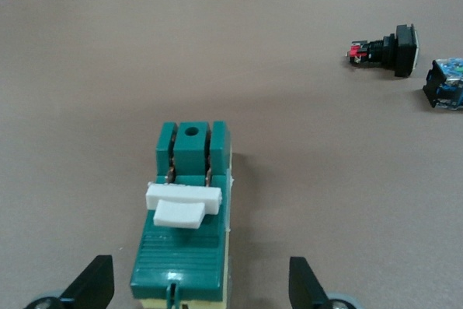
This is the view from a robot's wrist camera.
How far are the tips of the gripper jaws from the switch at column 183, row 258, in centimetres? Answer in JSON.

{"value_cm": 2.5}

